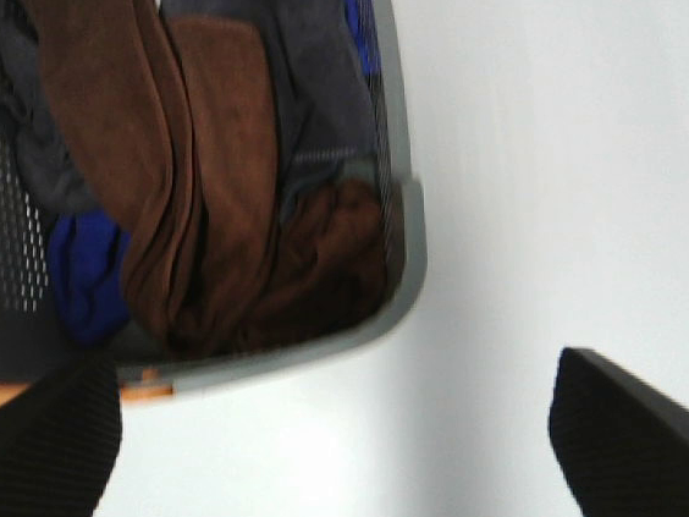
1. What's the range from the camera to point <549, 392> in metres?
0.448 metres
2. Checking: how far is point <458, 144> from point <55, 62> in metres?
0.294 metres
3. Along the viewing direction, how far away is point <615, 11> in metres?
0.492 metres
